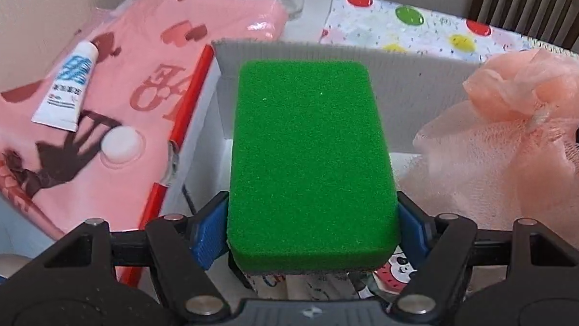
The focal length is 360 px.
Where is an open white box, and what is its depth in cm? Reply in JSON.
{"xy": [416, 76], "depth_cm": 27.5}
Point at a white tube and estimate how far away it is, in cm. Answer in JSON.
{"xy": [66, 92], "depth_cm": 32.4}
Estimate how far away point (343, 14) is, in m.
0.493
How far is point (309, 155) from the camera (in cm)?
14.8
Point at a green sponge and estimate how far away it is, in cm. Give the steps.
Pixel: (309, 162)
Edge pixels: (231, 166), (390, 165)
Size in pixels = √((390 - 231)² + (166 - 165)²) = 159 px
Real size ≈ 6.6 cm
Depth = focal length × real size / size in pixels = 360 × 6.6 / 159 = 14.9 cm
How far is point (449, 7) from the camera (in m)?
1.175
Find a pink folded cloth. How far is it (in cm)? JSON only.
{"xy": [121, 90], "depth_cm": 35.6}
